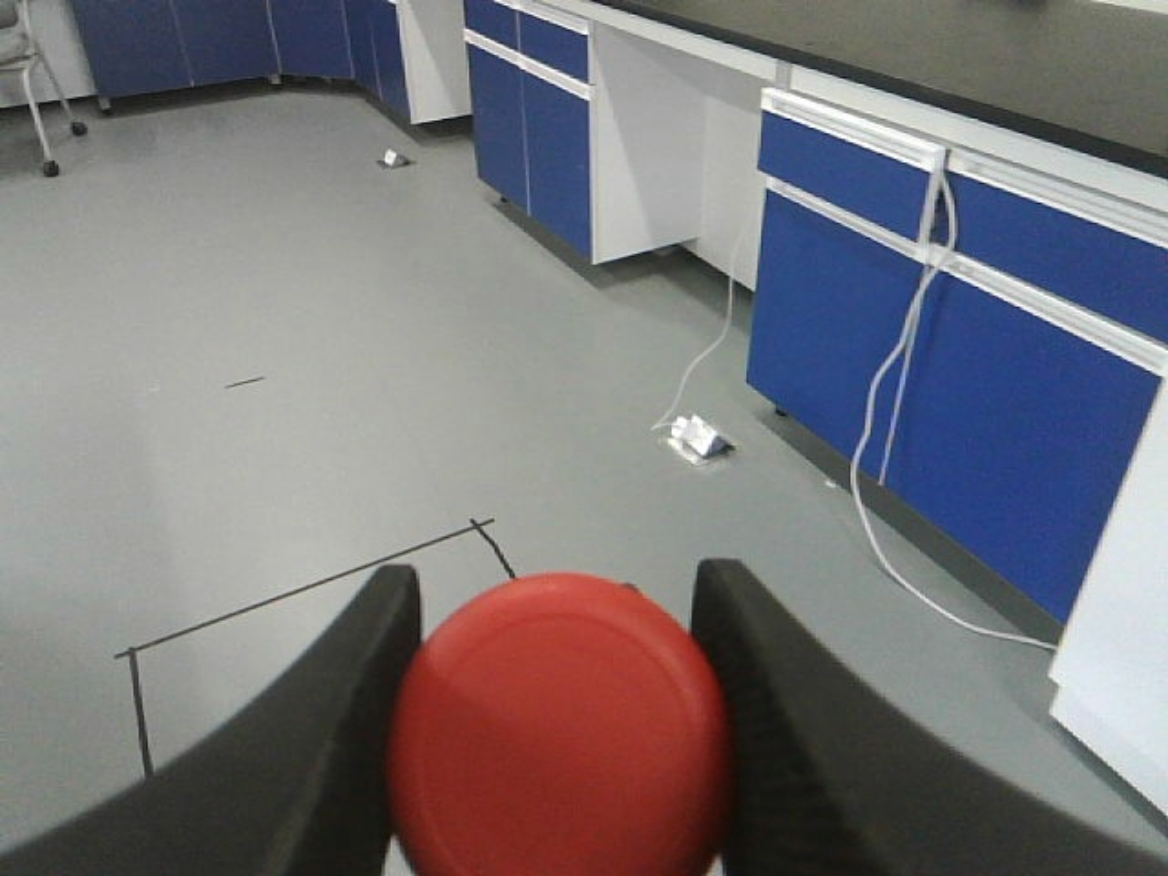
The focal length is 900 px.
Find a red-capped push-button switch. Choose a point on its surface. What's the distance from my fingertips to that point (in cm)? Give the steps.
Where the fingertips would meet: pixel (565, 623), depth ≈ 12.0 cm
Red-capped push-button switch: pixel (561, 725), depth ≈ 9.7 cm
Ahead = object depth − fingertip depth = 9.7 − 12.0 = -2.3 cm
Right of the fingertips ≈ -0.1 cm
Down from the fingertips ≈ 0.5 cm
Total distance = √(ahead² + right² + down²) = √((-2.3)² + (-0.1)² + 0.5²) = 2.4 cm
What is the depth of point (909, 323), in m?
1.397
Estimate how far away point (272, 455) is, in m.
1.825
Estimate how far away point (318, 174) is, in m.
3.209
